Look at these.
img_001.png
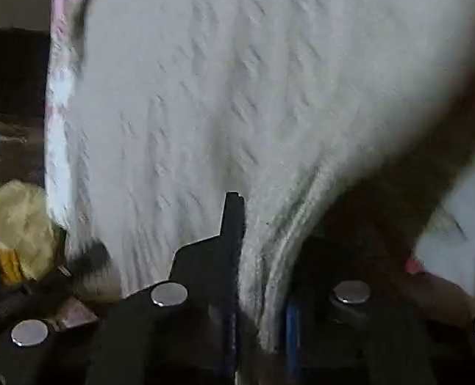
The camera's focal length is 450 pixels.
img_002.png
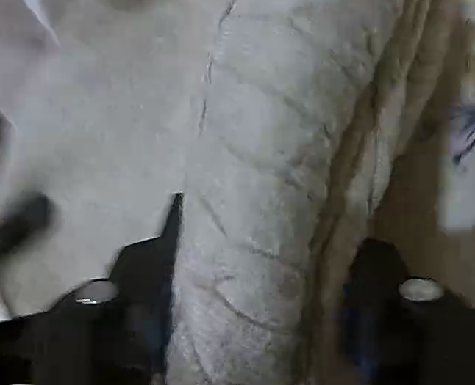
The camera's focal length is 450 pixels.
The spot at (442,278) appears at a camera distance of 14 centimeters.
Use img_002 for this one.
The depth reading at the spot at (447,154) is 15 centimeters.
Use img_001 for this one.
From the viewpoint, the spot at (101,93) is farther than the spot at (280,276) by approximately 29 centimeters.
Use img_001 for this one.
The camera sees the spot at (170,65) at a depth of 26 centimeters.
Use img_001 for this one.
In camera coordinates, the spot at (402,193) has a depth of 14 centimeters.
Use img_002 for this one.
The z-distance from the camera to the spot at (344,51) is 8 centimeters.
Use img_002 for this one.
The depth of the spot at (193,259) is 9 centimeters.
